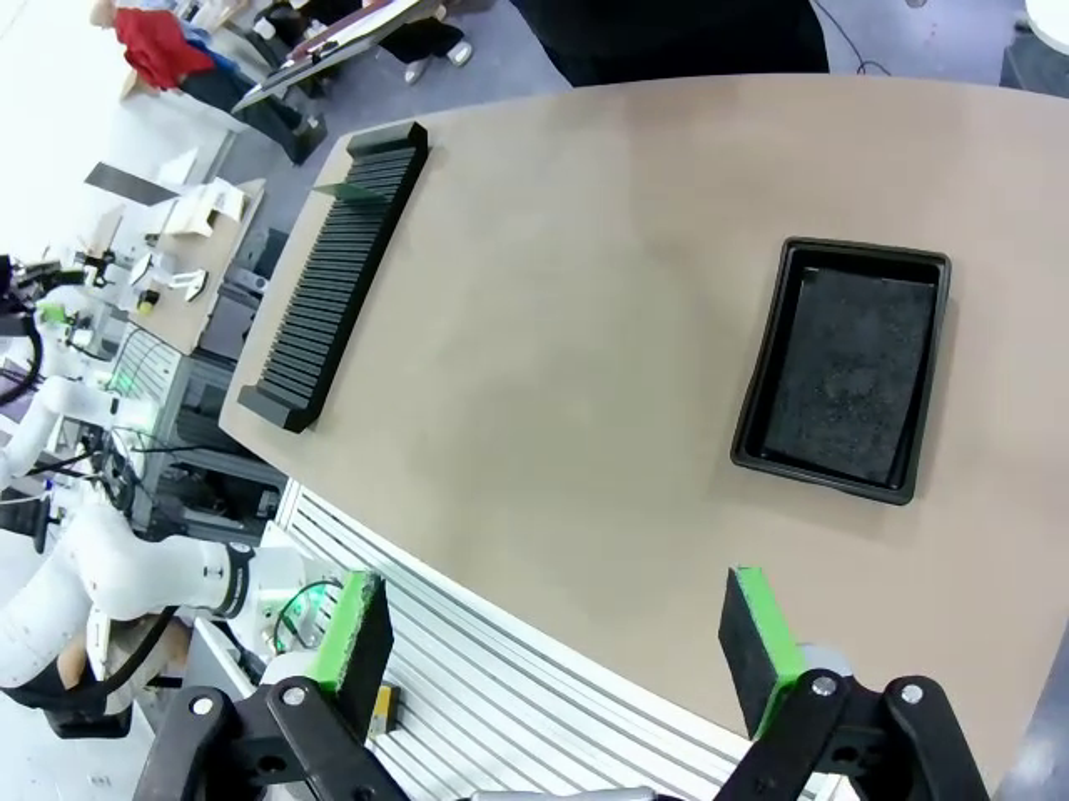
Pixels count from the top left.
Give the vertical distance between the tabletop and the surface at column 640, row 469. 0.0 inches.
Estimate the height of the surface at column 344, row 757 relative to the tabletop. 15.6 inches.
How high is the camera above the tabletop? 17.9 inches.
